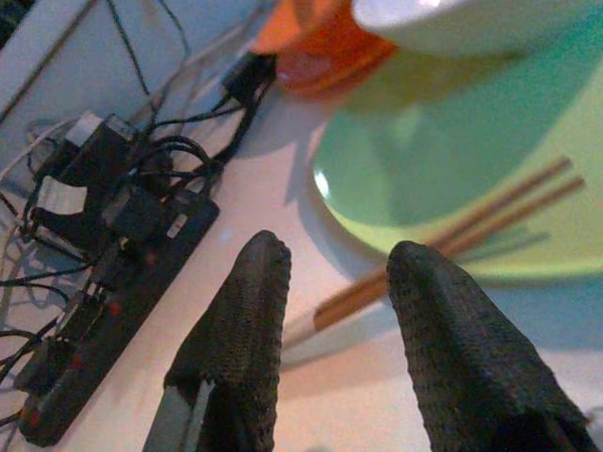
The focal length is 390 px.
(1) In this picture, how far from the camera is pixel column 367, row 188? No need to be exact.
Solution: About 22 cm.
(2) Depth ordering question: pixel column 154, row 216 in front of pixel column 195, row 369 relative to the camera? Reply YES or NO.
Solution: NO.
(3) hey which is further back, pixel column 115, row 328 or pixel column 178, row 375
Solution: Pixel column 115, row 328.
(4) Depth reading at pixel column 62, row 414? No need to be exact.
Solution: About 33 cm.
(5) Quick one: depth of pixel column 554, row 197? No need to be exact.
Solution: About 14 cm.
